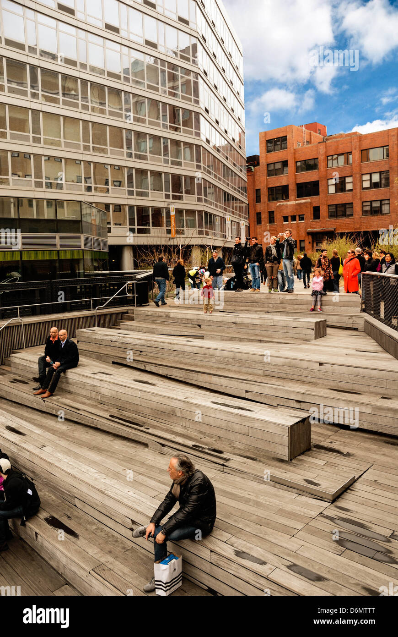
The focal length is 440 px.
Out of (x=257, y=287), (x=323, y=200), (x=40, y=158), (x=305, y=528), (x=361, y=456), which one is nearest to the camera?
(x=305, y=528)

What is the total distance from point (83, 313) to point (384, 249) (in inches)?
522

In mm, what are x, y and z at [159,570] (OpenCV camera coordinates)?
(-372, 2392, 4191)

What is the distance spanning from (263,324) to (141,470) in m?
6.08

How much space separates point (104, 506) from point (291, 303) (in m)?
9.22

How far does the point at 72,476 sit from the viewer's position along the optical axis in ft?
20.4

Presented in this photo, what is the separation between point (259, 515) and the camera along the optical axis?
16.2ft

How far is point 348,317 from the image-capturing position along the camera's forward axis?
11.9m

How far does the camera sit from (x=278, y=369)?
28.9 ft

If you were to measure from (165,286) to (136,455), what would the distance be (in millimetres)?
9836

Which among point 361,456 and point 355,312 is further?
point 355,312

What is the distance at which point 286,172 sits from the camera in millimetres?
54312

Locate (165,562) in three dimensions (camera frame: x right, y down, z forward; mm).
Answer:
(-325, 2348, 4262)

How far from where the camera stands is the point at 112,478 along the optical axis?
608 centimetres

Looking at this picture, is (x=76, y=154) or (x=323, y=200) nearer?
(x=76, y=154)

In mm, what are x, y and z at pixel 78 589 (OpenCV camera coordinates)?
(-1333, 2999, 4898)

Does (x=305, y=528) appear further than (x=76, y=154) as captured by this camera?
No

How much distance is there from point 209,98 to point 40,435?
38.1 meters

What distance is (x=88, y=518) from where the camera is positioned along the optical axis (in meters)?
5.78

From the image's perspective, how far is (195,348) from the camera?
10.4 meters

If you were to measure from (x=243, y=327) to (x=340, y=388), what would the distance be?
4302 millimetres

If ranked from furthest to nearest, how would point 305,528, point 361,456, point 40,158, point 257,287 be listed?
point 40,158
point 257,287
point 361,456
point 305,528

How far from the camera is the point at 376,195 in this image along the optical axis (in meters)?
47.4
